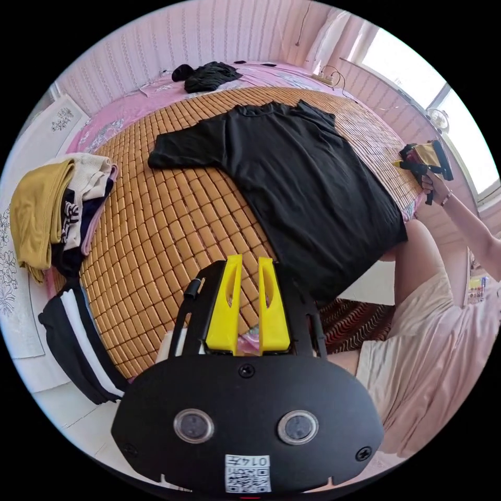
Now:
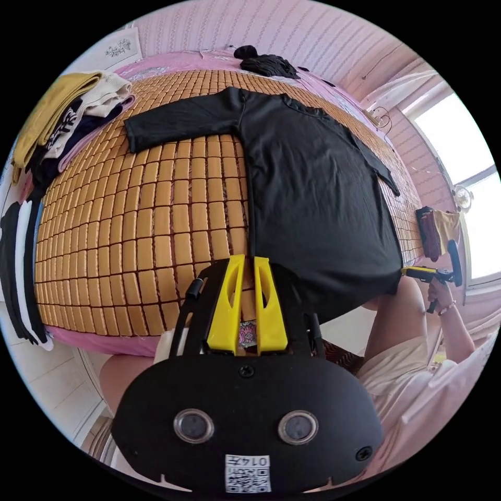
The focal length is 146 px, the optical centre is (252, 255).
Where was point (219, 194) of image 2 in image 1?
[234, 227]
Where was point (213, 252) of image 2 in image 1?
[248, 270]
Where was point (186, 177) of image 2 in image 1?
[204, 224]
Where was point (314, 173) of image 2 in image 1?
[295, 173]
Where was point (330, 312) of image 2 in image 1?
[348, 278]
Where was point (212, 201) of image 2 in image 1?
[231, 234]
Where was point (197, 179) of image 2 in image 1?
[212, 222]
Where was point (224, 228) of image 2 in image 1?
[248, 250]
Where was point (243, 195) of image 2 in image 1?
[251, 220]
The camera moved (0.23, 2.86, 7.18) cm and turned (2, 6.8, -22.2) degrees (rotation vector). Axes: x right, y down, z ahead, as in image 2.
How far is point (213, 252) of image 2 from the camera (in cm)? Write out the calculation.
Same point in image 1: (248, 270)
Lens distortion: small
Corrected for the turn = (248, 270) rotated by (-2, -6.8, 22.2) degrees = (224, 269)
Disparity in y = 269 − 252 = 17 px
Pixels from centre = 269 − 255 = 14 px
Depth = (focal length × move down − pixels from centre × move ahead) ÷ disparity = (146 × 2.86 − 14 × 7.18) ÷ 17 = (417.56 − 100.52) ÷ 17 = 317.04 ÷ 17 = 18.6 cm
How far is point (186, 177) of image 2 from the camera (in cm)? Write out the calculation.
Same point in image 1: (204, 224)
Lens distortion: too large to triangulate
Depth by eye ≈ 18.6 cm
